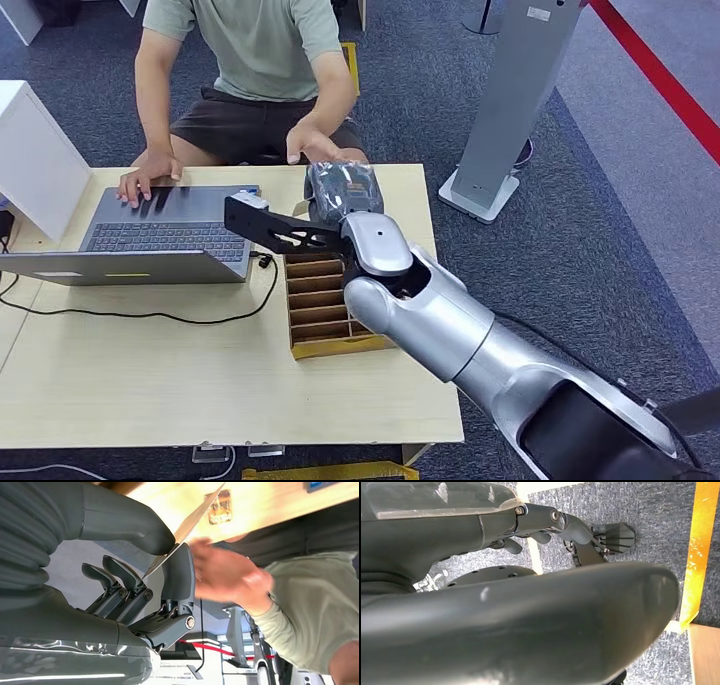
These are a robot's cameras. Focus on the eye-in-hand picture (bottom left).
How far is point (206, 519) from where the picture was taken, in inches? About 15.3 in from the camera.
